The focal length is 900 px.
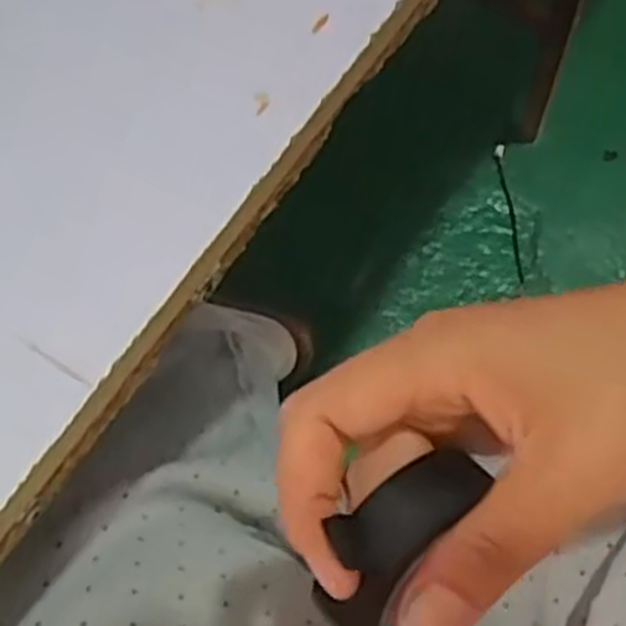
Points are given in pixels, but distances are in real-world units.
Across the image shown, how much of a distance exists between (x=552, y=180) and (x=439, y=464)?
1.007 metres

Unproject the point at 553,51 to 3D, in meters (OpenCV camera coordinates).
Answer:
(0.333, -0.363, 1.204)

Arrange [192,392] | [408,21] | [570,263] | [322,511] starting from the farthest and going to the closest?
[570,263] > [192,392] > [408,21] > [322,511]

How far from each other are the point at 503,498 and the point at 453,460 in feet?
0.099

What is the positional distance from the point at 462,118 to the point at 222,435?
2.732ft

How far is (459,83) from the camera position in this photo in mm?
1225

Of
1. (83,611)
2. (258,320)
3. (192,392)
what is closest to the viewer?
(83,611)

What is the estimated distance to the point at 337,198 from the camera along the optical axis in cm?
127.5

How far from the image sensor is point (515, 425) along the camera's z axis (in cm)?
24.1

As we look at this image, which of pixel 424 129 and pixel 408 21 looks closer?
pixel 408 21

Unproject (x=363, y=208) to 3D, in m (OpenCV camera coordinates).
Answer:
(0.073, -0.149, 1.287)

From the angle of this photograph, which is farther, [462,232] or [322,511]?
[462,232]

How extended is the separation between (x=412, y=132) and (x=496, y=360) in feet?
3.456

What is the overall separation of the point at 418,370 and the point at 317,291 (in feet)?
3.433

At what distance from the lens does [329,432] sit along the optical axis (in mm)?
239

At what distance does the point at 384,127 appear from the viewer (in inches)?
49.19

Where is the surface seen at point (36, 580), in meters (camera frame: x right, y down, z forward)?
(-0.119, 0.116, 0.425)

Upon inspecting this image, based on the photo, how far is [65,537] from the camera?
0.436 m

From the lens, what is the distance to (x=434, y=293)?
1.162m

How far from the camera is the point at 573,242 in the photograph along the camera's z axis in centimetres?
118.7

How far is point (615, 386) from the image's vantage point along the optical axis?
240 mm

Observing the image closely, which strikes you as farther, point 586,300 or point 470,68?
point 470,68

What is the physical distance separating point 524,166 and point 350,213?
0.256 metres
